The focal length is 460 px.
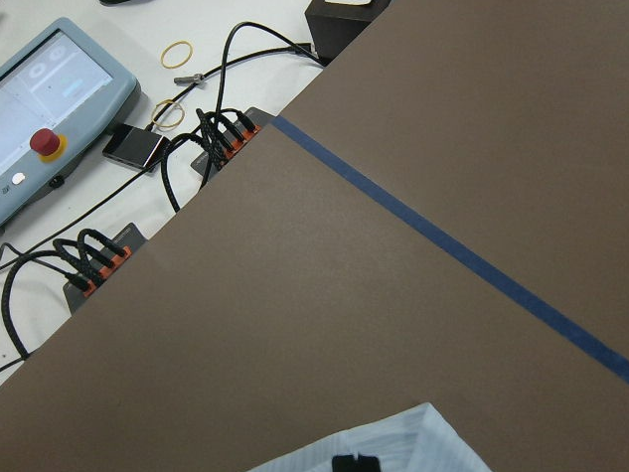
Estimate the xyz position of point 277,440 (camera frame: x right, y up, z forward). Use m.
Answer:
(-0.021, -0.116, 0.261)

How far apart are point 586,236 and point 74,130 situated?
0.514 m

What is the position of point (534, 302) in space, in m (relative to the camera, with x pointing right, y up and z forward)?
(0.124, -0.038, 0.259)

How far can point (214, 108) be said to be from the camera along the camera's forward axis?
0.532 m

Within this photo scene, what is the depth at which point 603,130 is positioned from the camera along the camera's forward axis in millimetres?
293

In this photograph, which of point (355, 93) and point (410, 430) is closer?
point (410, 430)

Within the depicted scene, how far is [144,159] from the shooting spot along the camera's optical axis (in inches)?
19.97

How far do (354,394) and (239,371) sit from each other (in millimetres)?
72

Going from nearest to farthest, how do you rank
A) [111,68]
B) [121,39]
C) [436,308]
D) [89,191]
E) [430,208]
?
[436,308] → [430,208] → [89,191] → [111,68] → [121,39]

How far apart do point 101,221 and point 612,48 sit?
0.486 meters

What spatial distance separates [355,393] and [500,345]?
0.279 feet

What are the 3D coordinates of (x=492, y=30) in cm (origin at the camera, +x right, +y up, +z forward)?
(13.7, 15.8, 35.1)

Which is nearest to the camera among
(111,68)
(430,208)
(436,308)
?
(436,308)

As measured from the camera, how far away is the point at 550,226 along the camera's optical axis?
0.904ft

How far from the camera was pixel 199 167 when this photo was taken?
475 millimetres

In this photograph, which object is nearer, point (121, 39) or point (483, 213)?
point (483, 213)

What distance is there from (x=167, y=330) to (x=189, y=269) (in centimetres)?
4.4

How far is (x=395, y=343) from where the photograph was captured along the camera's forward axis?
0.268m

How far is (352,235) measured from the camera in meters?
0.305

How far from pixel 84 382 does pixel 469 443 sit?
9.57 inches

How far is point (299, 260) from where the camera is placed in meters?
0.306

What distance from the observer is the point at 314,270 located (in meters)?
0.301

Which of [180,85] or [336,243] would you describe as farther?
[180,85]
